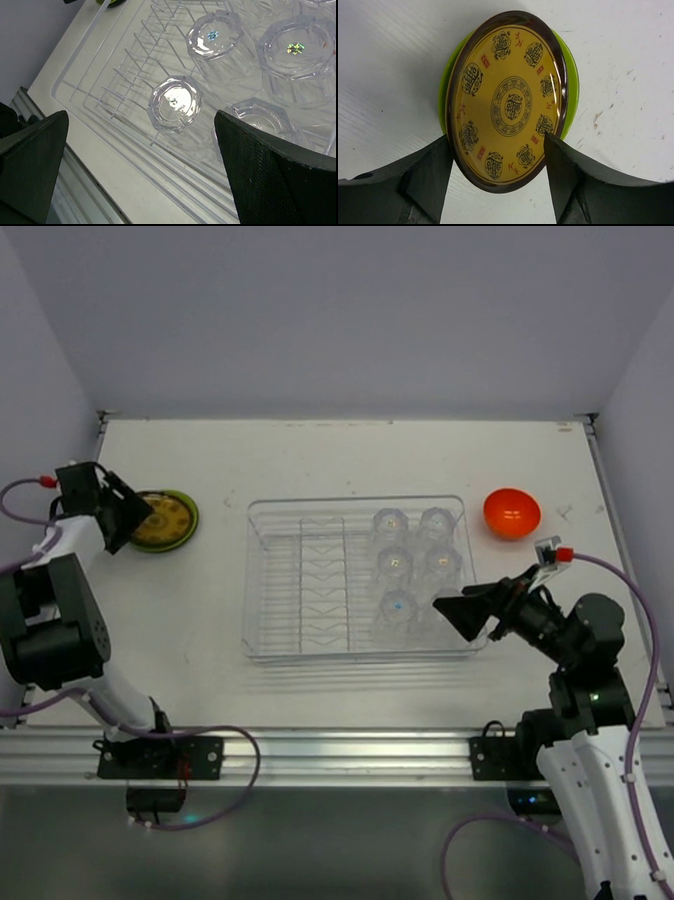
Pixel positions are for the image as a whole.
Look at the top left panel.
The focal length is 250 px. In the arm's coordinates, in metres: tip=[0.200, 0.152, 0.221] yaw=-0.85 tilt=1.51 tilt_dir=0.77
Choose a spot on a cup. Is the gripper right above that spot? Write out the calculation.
Cup: pixel (174, 103)
Where the gripper would land: (254, 175)
Error right in the image ≈ -0.033 m
Error up in the image ≈ 0.058 m
Image right, in the arm's axes = (cos(yaw), sin(yaw)) = (cos(-0.85), sin(-0.85)) = (0.660, -0.751)
Image up, in the arm's axes = (-sin(yaw), cos(yaw)) = (0.751, 0.660)
Move = error right × image right + error up × image up = -0.033 × (0.660, -0.751) + 0.058 × (0.751, 0.660) = (0.022, 0.063) m
New position = tip + move = (0.200, 0.152) + (0.022, 0.063) = (0.222, 0.215) m
Length of the move = √(0.022² + 0.063²) = 0.067 m
Lined up (within 0.02 m)? 0.067 ≥ 0.02, so no
